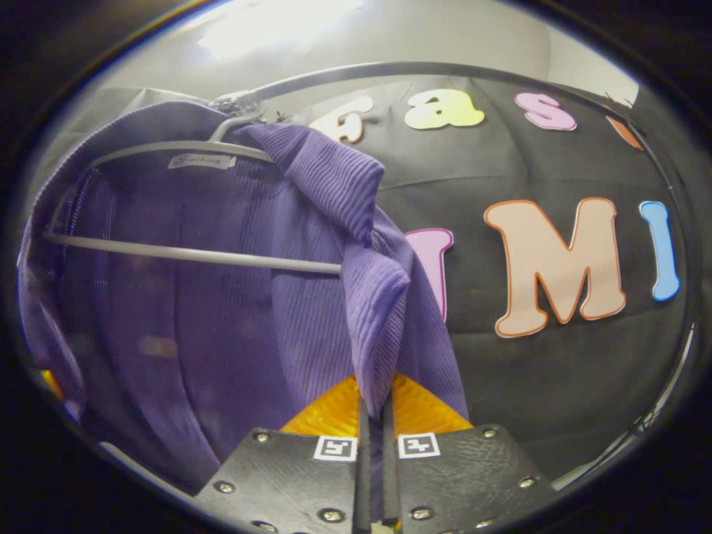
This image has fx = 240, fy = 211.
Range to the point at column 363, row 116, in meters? Looks like 0.642 m.
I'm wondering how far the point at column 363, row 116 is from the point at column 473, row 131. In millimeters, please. Straight line: 372 mm.
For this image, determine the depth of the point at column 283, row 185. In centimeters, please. Roughly 16.7 cm.
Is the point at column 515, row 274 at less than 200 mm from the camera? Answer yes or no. no
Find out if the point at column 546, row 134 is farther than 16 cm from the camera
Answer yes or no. yes
